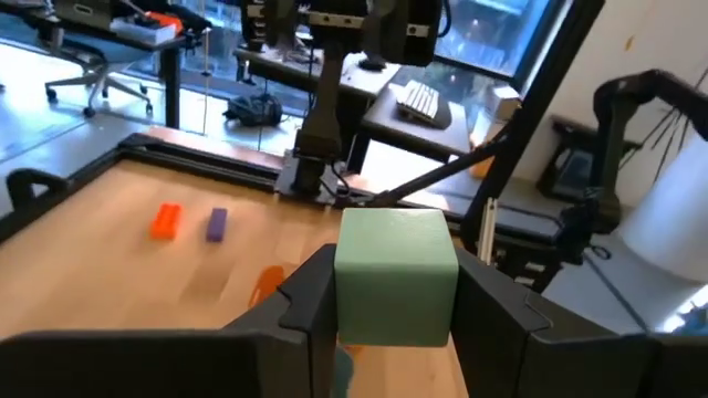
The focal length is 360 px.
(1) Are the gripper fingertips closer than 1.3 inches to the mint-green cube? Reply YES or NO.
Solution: YES.
